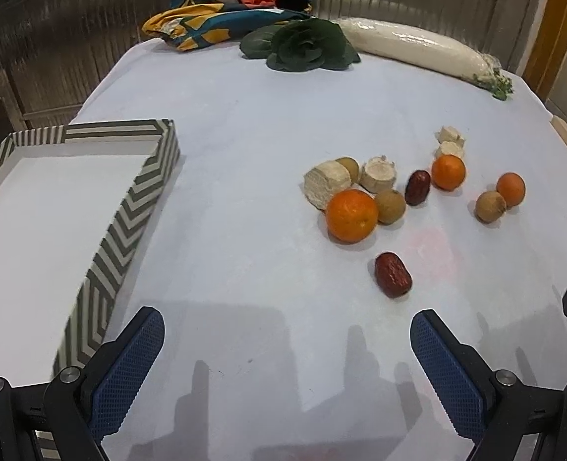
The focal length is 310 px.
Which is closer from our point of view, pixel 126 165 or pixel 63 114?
pixel 126 165

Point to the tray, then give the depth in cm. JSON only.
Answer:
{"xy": [127, 225], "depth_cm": 17.2}

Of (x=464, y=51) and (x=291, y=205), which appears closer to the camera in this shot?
(x=291, y=205)

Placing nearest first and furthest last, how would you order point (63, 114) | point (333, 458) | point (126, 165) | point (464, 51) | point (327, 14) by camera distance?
1. point (333, 458)
2. point (126, 165)
3. point (464, 51)
4. point (327, 14)
5. point (63, 114)

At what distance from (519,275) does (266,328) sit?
0.200m

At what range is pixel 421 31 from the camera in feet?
1.307

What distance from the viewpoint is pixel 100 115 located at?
305 millimetres

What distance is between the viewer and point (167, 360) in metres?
0.146

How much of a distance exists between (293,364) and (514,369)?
0.148m

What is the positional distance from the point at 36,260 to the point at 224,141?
0.632 feet

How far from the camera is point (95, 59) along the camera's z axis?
64.0 cm

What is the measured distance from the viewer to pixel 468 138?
304 millimetres

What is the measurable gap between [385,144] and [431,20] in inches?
21.53

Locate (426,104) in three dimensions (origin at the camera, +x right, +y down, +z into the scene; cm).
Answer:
(18.8, -16.6, 34.5)

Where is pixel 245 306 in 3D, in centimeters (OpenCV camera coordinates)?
(-2.2, 4.3, 17.0)

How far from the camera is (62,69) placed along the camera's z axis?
64.6 centimetres

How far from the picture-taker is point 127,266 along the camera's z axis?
17.6 centimetres

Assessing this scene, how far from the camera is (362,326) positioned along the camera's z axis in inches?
6.50
